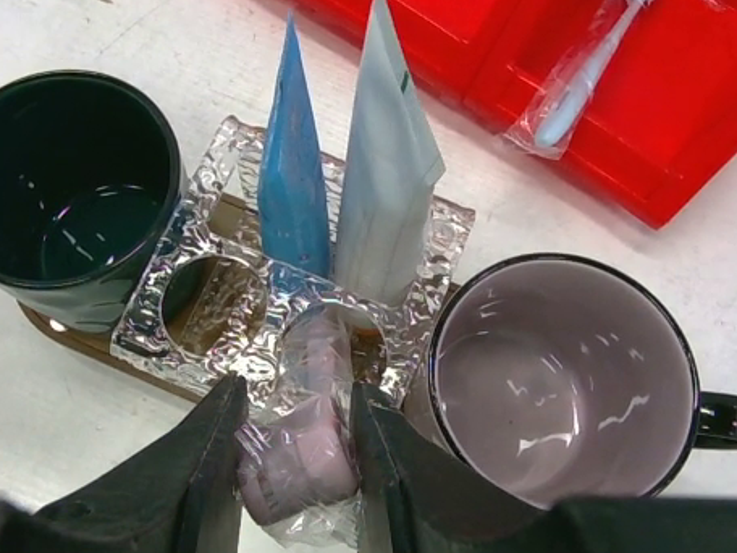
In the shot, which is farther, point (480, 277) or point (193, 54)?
point (193, 54)

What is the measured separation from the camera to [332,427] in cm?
12.3

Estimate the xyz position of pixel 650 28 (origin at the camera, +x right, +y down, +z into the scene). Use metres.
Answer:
(0.165, -0.145, 0.398)

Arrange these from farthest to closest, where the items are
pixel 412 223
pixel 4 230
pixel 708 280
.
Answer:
pixel 708 280 > pixel 4 230 > pixel 412 223

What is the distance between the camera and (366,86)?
0.155 meters

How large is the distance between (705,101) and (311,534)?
1.196 ft

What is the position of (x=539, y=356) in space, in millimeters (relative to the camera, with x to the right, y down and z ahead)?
(74, 35, 283)

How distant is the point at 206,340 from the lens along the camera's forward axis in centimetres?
21.5

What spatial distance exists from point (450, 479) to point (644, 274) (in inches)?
11.63

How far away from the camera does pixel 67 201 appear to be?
0.295 metres

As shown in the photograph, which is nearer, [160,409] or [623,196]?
[160,409]

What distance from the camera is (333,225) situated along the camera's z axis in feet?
0.754

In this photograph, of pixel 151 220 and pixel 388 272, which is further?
pixel 151 220

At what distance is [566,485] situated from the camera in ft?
0.824

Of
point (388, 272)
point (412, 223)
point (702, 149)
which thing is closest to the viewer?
point (412, 223)

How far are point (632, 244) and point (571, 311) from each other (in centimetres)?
13.1

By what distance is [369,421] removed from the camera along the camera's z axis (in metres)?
0.114

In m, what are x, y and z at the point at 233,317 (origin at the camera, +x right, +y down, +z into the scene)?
(-0.047, 0.014, 0.218)

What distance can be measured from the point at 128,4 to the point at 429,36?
0.185 meters

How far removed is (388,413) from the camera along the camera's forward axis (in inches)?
4.69

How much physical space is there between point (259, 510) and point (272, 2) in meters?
0.345

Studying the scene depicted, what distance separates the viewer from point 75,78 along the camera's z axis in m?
0.235

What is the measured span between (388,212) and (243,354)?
0.256 ft
